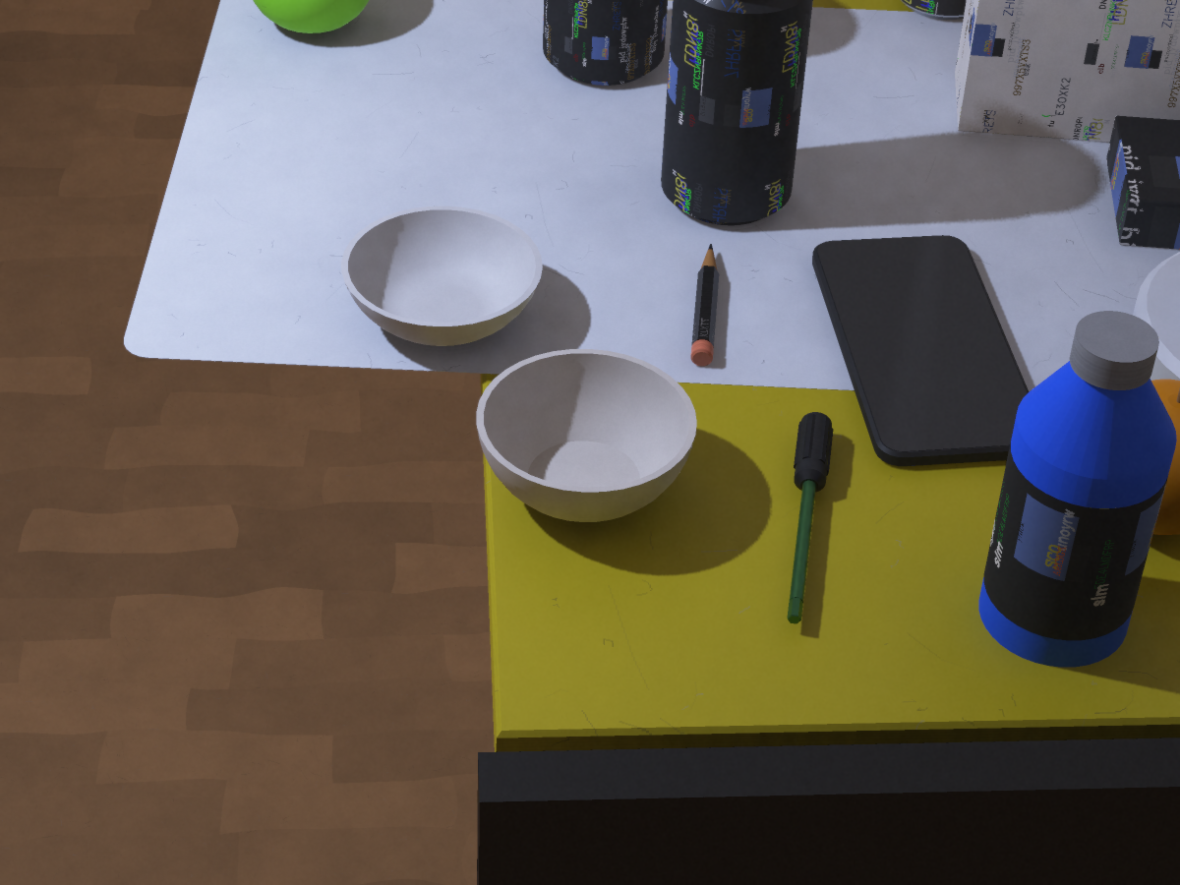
Question: How wide is the bottle at (1080, 499), for grasping purposes in centimetres?
Answer: 5.8 cm

Question: What's the distance between the bottle at (1080, 499) and the bowl at (442, 273) in centimetres?
Answer: 35.0 cm

Question: Find the distance between the bowl at (442, 273) and the camera. Measure in centimetres.
Answer: 109.5 cm

